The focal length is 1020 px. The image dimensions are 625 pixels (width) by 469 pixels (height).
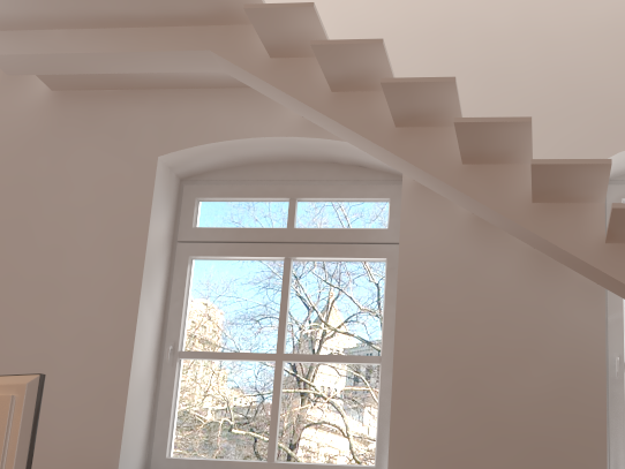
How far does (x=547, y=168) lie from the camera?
3.86 meters

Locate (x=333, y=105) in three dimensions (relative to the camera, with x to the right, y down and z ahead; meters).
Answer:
(0.10, -0.58, 4.57)

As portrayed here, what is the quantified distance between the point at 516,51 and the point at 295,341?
2.85 metres

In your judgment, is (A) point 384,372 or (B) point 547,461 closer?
(B) point 547,461

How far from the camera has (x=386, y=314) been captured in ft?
17.3

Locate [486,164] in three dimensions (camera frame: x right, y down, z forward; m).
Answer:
(0.74, -0.30, 4.34)

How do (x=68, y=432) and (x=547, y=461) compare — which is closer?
(x=547, y=461)

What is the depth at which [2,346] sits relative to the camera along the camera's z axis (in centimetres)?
531

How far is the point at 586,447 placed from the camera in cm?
454

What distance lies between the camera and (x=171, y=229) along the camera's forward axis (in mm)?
5639

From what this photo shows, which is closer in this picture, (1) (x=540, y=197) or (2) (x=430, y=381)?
(1) (x=540, y=197)

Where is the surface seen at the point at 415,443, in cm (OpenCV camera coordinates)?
(48, 97, 471)

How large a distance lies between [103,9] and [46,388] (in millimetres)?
1879

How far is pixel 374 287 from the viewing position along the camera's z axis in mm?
7168

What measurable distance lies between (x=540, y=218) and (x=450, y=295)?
2.67 feet

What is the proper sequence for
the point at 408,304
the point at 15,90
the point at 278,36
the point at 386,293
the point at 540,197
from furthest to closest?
the point at 15,90 > the point at 386,293 > the point at 408,304 > the point at 278,36 > the point at 540,197

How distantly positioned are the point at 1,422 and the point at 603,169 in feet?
7.52

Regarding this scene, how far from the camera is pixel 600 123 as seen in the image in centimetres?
498

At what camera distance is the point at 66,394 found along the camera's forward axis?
515 centimetres

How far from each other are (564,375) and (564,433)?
0.27 meters

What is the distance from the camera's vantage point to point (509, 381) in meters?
4.70

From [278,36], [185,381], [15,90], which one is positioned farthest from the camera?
[185,381]

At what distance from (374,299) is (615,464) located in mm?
2635
